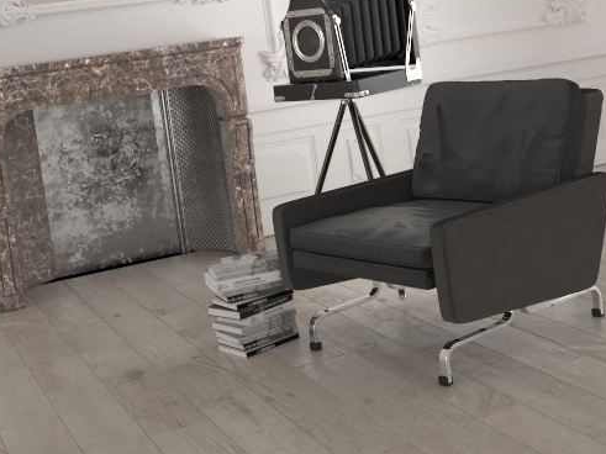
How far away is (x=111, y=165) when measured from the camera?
6.41m

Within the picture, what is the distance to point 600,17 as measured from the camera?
24.6ft

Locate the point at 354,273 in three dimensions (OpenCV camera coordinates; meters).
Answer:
(0.19, 0.17, 4.07)

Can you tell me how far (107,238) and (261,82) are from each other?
129 cm

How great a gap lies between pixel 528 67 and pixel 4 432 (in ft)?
14.9

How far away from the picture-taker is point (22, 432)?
157 inches

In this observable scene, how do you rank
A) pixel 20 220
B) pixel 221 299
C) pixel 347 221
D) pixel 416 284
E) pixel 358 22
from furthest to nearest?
pixel 20 220, pixel 358 22, pixel 221 299, pixel 347 221, pixel 416 284

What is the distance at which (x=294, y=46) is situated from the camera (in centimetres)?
494

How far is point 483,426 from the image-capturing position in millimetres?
3504

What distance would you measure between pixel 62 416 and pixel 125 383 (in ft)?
1.11

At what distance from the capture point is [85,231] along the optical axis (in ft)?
21.0

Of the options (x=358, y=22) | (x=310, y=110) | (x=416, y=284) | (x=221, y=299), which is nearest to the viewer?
(x=416, y=284)

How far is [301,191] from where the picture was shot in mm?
6781

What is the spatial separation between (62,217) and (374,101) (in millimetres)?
2047

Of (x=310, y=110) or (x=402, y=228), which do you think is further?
(x=310, y=110)

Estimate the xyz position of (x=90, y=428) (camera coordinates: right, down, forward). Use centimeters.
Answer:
(-74, 69, 394)

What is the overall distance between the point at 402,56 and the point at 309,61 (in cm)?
49

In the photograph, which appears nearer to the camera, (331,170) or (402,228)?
(402,228)

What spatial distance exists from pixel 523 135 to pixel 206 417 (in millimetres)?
1609

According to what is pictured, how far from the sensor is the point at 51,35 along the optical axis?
6.05 meters

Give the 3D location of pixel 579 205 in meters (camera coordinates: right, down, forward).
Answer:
(1.04, -0.08, 4.10)

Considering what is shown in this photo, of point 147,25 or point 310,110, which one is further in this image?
point 310,110

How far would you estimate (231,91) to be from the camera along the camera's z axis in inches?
237
